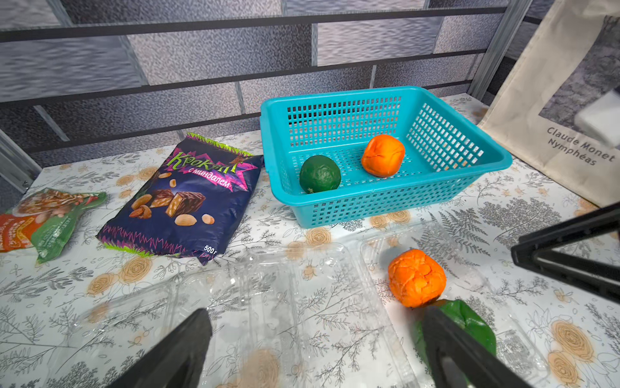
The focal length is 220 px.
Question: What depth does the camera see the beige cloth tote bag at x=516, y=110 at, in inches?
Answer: 19.0 inches

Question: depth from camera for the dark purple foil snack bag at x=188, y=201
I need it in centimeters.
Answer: 31.1 centimeters

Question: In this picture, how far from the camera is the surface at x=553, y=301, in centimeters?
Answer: 28.3 centimeters

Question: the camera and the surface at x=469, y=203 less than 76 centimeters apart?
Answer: yes

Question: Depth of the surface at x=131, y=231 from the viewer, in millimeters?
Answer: 298 millimeters

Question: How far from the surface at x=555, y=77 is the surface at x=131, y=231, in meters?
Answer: 0.772 meters

